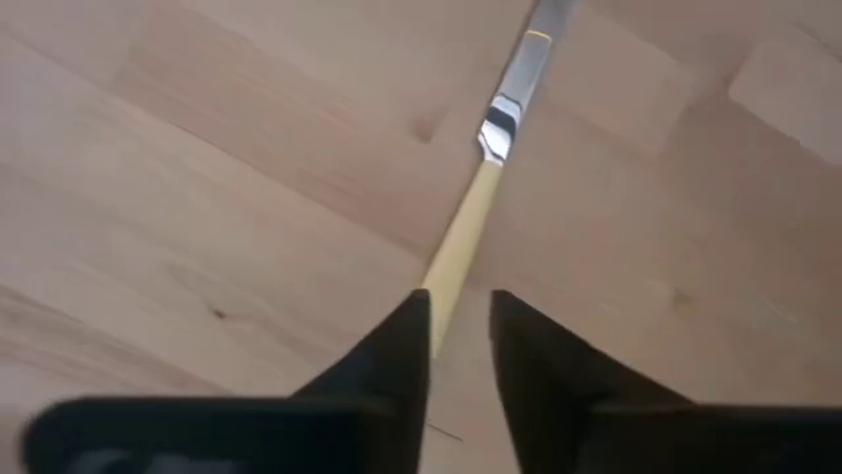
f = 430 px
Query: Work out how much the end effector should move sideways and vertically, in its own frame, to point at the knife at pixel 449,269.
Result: 0.2 centimetres to the right; 2.2 centimetres down
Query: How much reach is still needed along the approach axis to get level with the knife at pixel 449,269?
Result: 7.1 centimetres
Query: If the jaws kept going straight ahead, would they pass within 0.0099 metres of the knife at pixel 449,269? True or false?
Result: False
